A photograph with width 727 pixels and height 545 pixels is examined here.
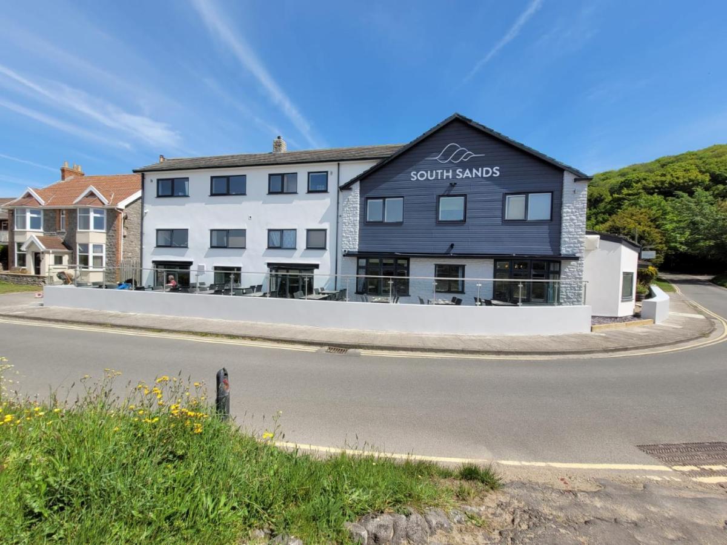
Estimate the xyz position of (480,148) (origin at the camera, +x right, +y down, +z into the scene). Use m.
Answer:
(6.12, -6.46, 16.78)

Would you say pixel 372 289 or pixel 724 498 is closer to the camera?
pixel 724 498

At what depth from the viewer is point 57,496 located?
2.27m

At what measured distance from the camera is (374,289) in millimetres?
12969

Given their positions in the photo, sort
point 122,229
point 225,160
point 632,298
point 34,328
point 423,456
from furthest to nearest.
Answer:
point 122,229, point 225,160, point 632,298, point 34,328, point 423,456

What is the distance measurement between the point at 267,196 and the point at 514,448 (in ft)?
62.0

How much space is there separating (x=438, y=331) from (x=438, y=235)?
7.06 metres

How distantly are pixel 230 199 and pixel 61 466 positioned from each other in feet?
65.6

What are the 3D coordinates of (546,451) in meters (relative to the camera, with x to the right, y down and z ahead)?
(2.43, 2.37, 4.26)

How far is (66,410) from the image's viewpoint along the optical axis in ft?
11.6

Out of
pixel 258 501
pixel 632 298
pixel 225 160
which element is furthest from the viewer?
pixel 225 160

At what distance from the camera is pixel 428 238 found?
17.3m

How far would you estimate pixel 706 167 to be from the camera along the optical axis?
65438mm

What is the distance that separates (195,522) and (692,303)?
31.3 metres

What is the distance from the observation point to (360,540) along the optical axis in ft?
7.85

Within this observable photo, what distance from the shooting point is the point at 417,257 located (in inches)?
680

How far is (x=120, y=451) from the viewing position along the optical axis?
2.74 meters

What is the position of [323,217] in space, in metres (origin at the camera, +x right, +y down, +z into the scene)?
(-2.38, -3.24, 18.98)

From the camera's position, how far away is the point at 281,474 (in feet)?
9.73

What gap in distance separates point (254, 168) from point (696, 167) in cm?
8961

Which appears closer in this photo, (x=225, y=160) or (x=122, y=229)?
(x=225, y=160)

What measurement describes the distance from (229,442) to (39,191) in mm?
42563

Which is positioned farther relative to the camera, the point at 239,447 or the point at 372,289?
the point at 372,289
